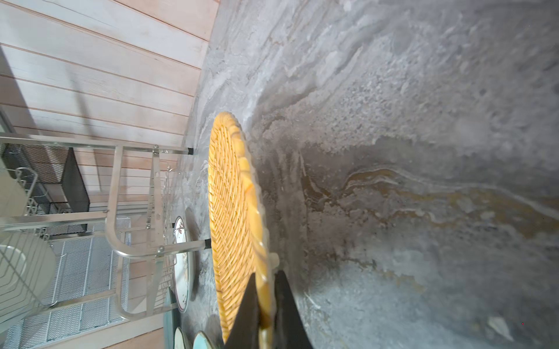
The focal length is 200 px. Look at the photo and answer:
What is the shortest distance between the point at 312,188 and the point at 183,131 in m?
0.570

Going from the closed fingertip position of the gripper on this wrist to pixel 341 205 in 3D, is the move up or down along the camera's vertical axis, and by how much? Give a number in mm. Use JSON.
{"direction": "up", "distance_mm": 30}

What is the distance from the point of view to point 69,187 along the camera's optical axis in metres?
0.498

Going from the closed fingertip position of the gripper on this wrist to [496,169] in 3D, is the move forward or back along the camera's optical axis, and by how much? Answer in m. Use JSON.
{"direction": "back", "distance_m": 0.020}

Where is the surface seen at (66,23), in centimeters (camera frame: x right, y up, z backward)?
(-36.0, 24.8, -34.8)

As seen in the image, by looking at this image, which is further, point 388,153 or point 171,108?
point 171,108

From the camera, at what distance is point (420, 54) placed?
0.097m

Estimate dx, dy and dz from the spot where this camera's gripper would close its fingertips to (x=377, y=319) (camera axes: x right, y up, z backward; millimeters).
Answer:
(61, -28, -15)

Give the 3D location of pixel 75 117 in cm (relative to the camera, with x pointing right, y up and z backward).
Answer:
(-49.3, 13.0, -49.9)

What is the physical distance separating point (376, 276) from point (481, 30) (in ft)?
0.383

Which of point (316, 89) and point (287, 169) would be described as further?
point (287, 169)

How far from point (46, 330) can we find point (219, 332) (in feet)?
2.184

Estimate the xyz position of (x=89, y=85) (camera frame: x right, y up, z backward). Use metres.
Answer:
(-0.405, 0.185, -0.443)

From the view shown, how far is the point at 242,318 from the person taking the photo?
6.3cm

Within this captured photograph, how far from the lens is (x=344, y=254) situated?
0.423ft

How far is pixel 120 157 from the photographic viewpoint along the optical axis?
1.267 feet

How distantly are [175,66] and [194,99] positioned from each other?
7.5 centimetres

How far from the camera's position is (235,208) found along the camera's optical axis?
0.150 metres

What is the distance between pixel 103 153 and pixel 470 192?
812 mm

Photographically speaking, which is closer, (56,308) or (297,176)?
(297,176)

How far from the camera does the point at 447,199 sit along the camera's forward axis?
0.087m

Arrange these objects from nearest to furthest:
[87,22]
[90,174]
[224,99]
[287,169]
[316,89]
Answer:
1. [316,89]
2. [287,169]
3. [224,99]
4. [87,22]
5. [90,174]

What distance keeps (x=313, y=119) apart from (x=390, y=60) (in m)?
0.060

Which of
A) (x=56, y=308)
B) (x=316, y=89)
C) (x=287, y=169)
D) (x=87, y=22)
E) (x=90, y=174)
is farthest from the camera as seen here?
(x=90, y=174)

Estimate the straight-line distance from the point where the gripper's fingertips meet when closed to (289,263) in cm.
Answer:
8.6

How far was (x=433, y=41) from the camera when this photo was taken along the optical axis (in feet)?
0.304

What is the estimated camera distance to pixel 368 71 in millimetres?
119
